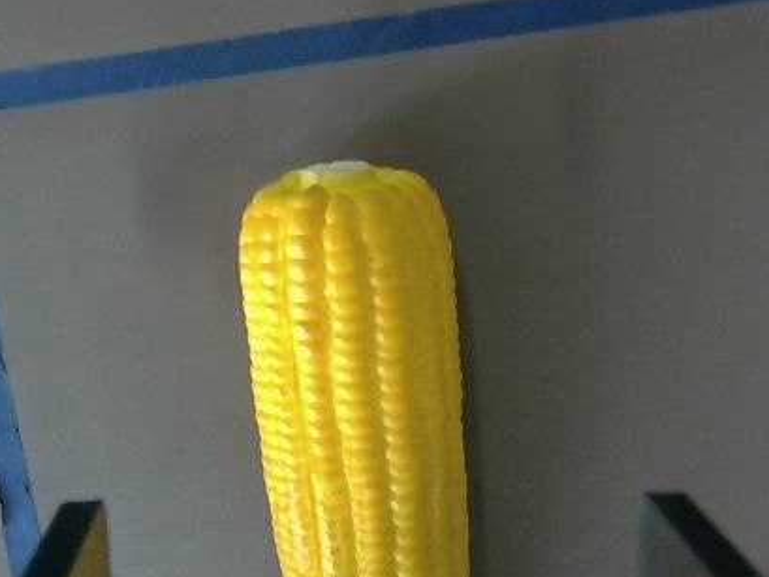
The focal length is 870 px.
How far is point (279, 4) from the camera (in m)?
0.219
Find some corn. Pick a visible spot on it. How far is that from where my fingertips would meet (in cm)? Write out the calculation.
Where the fingertips would meet: pixel (365, 518), depth ≈ 16.0 cm
Corn: pixel (345, 250), depth ≈ 19.0 cm
Forward = object depth − fingertip depth = 19.0 − 16.0 = 3.0 cm
Right of the fingertips ≈ -0.2 cm
Down from the fingertips ≈ -4.8 cm
Straight-line distance = √(forward² + right² + down²) = √(3.0² + (-0.2)² + (-4.8)²) = 5.7 cm
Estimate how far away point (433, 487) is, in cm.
20.2
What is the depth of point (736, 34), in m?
0.221
